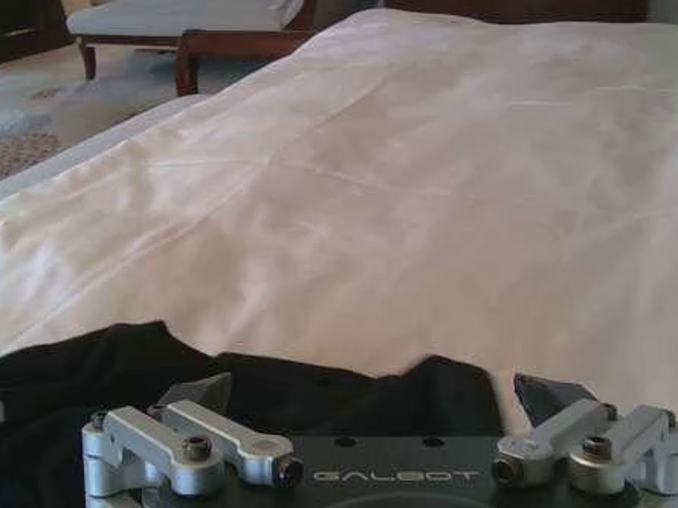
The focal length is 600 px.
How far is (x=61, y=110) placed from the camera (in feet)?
10.524

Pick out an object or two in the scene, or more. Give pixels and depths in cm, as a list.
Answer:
- black cloth (95, 382): 31.6 cm

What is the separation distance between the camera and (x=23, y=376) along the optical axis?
0.313 m

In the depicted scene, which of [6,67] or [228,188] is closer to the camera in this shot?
[228,188]

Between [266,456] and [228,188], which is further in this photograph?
[228,188]

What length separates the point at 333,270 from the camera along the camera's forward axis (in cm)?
48.1

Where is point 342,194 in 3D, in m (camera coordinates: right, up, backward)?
(0.004, 0.059, -0.589)

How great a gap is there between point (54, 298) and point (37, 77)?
4013 mm

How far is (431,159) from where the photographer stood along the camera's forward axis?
2.106 ft

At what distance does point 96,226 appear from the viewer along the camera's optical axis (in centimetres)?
58.4

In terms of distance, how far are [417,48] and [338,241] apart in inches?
24.66

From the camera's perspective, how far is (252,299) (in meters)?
0.457

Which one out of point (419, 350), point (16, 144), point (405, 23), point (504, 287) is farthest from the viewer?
point (16, 144)

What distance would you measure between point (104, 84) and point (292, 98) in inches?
122.23

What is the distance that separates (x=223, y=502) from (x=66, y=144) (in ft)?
9.601

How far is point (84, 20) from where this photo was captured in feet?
11.187

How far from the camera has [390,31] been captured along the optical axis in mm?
1142

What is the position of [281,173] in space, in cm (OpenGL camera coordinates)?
(-6.0, 8.5, -63.0)
